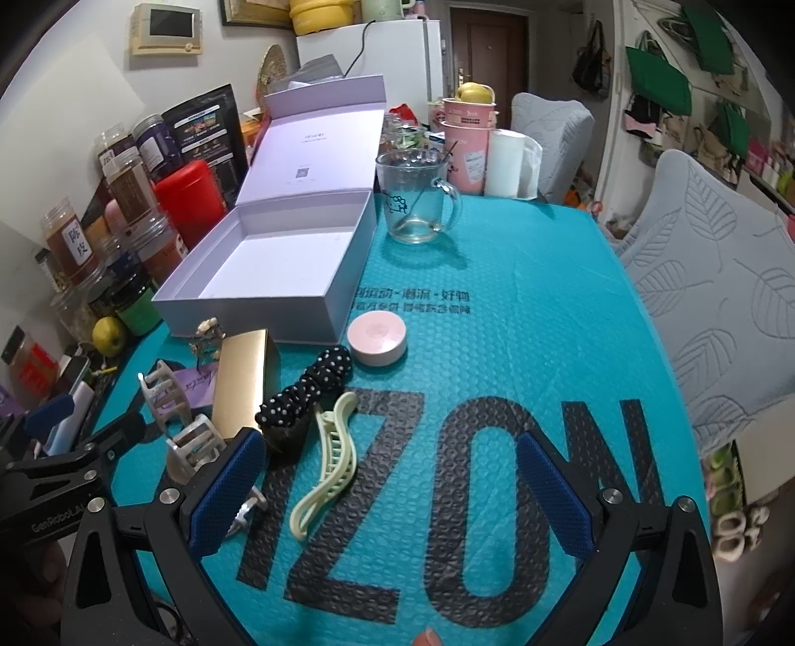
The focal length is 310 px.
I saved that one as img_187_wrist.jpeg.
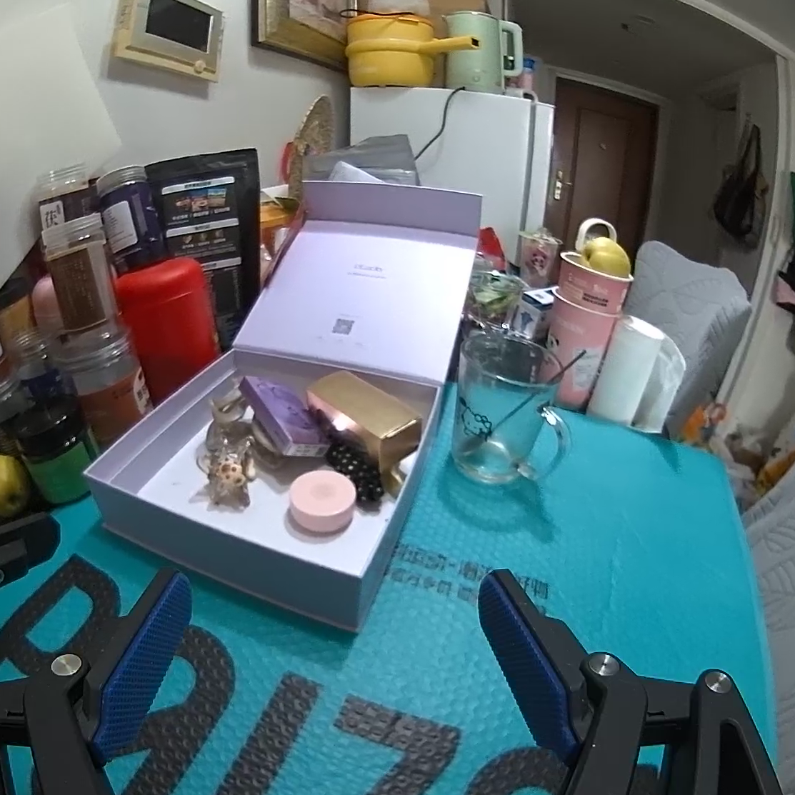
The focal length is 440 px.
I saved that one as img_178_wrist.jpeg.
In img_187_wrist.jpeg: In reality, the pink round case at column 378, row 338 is 0.05m wide.
